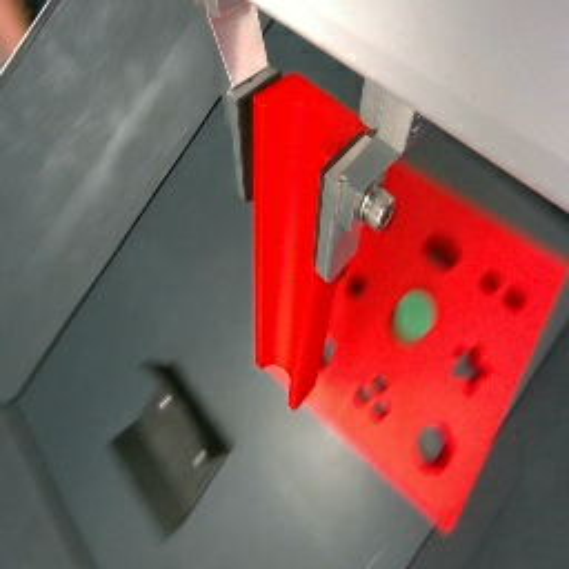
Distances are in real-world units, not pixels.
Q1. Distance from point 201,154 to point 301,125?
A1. About 42.3 cm

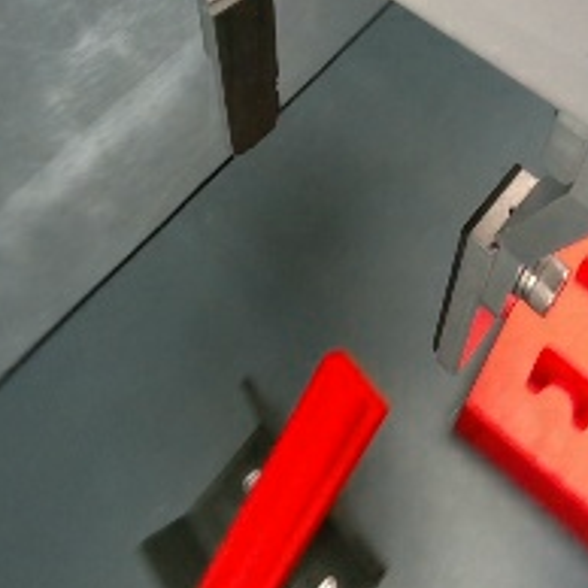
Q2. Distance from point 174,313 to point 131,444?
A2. About 8.6 cm

